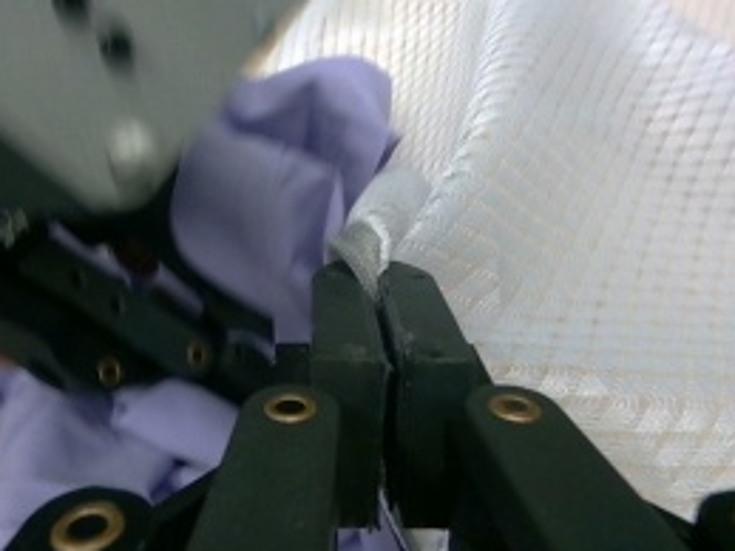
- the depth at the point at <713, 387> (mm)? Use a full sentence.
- The distance from the camera to the point at <713, 387> is 194 millimeters.
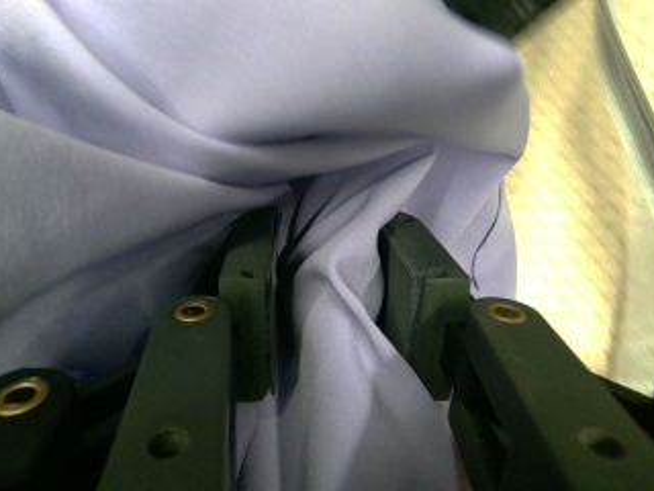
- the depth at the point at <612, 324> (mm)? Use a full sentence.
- The distance from the camera to the point at <612, 324> is 151 millimeters.
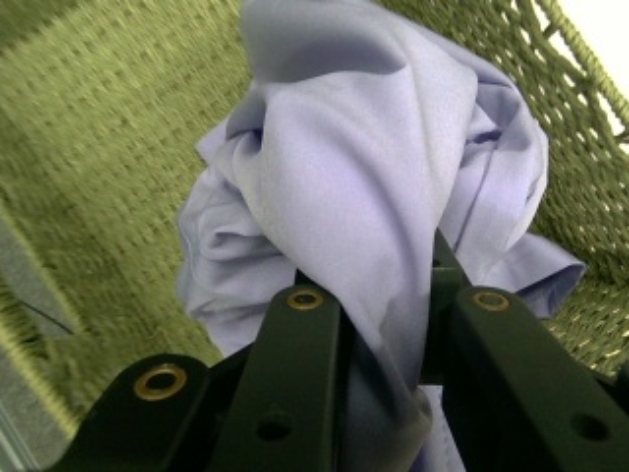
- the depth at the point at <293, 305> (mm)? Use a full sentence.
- The distance from the camera to the point at <293, 305> is 79 millimeters.
